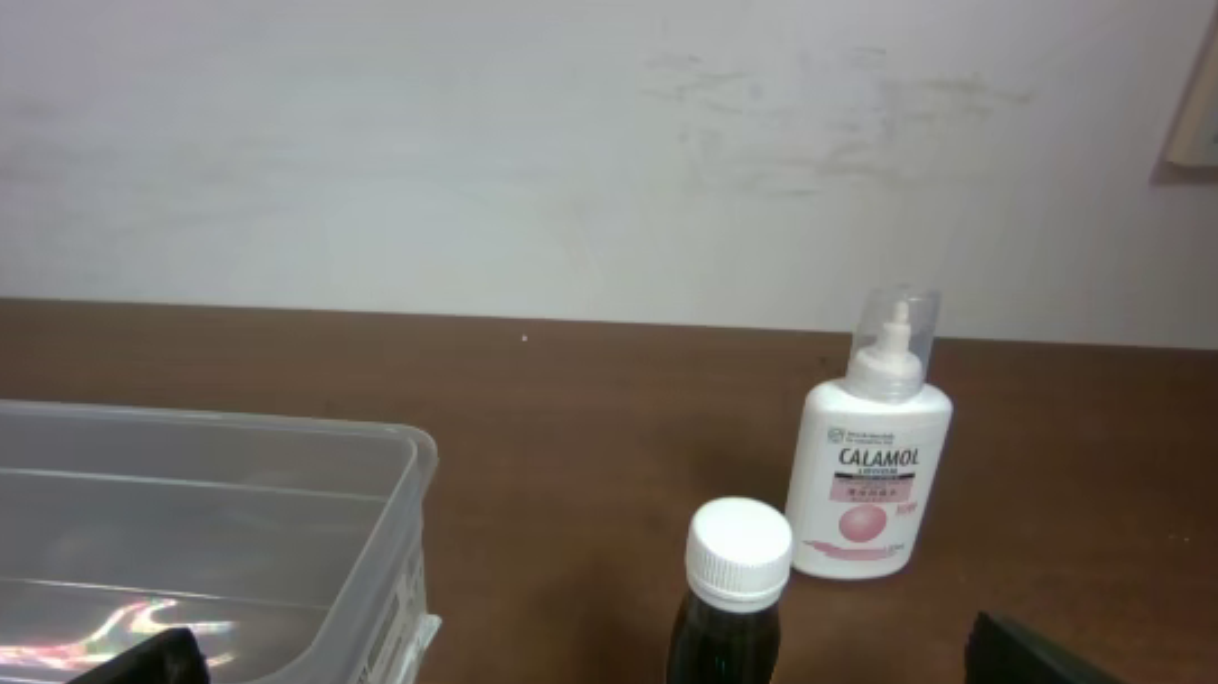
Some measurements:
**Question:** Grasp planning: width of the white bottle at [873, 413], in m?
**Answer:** 0.061 m.

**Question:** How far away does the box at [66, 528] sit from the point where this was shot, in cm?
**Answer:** 33.6 cm.

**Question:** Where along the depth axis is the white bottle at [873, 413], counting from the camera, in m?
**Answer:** 0.302 m.

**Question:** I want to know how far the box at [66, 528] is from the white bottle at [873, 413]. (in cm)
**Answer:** 36.5 cm.

